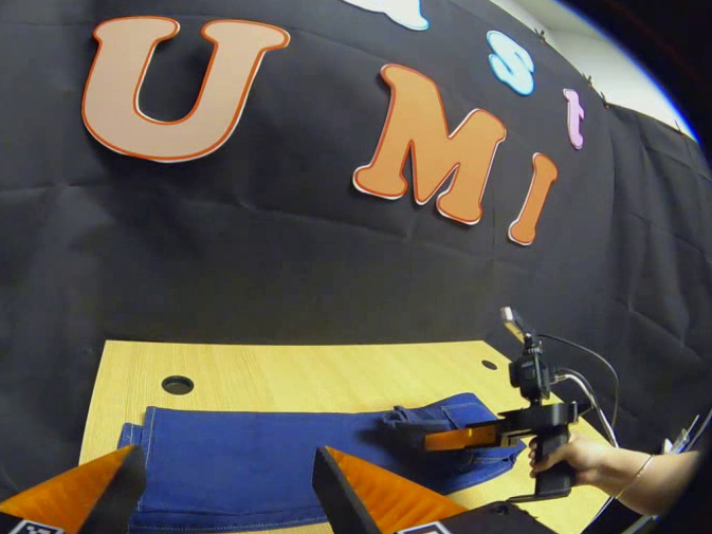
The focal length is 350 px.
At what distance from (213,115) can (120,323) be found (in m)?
0.443

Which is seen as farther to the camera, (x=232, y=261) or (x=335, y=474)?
(x=232, y=261)

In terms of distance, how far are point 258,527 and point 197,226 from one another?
1.663 feet

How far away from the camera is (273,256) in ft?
1.976

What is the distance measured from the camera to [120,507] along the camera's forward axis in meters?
0.073

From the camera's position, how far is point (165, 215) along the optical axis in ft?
1.557

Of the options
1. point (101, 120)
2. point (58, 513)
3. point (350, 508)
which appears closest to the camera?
point (58, 513)

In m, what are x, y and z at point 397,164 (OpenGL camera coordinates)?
(0.095, 0.228, -0.651)

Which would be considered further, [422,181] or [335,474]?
[422,181]

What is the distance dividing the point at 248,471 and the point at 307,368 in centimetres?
33.1

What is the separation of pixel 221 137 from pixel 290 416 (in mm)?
504

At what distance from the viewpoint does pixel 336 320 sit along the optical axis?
29.11 inches

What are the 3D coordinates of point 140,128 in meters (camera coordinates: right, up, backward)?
(-0.297, 0.256, -0.399)

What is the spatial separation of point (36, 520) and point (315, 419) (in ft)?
1.557

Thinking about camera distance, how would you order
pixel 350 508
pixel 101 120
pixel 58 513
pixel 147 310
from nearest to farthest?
pixel 58 513 → pixel 350 508 → pixel 101 120 → pixel 147 310

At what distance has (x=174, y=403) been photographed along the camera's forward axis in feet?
1.352

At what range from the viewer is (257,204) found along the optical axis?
1.801 ft

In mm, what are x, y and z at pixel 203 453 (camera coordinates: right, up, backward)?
(-171, -262, -326)

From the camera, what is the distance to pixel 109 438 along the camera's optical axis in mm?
291

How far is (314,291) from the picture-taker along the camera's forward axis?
2.225 feet

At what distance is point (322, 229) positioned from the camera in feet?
2.073

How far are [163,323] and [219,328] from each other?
0.367 ft
